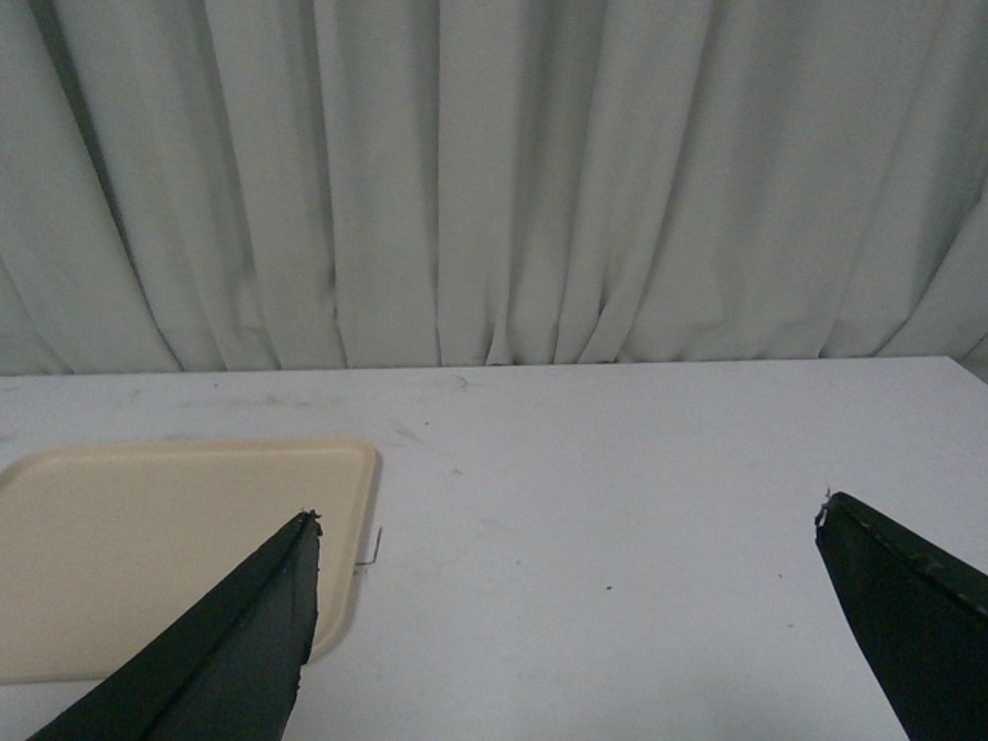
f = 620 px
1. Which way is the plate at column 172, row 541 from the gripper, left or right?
Left for the plate at column 172, row 541.
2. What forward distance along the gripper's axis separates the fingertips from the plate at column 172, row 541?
The plate at column 172, row 541 is 10.0 in ahead.
